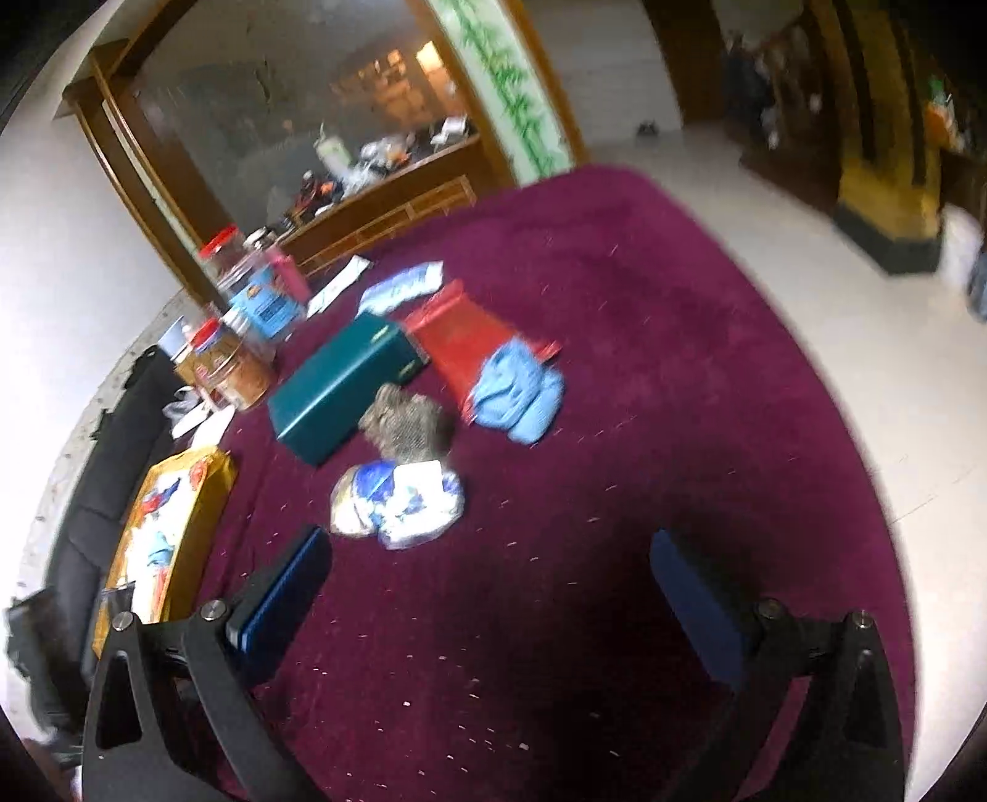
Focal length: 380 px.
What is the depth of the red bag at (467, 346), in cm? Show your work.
Actual span ≈ 6.6 cm
Opposite edges: (439, 369), (501, 321)
Apparent span = √((501 − 439)² + (369 − 321)²) = 78 px
Distance = focal length × actual span / apparent span = 380 × 6.6 / 78 = 32.2 cm
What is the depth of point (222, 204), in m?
1.180
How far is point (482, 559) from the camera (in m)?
0.203
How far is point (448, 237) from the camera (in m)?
0.576
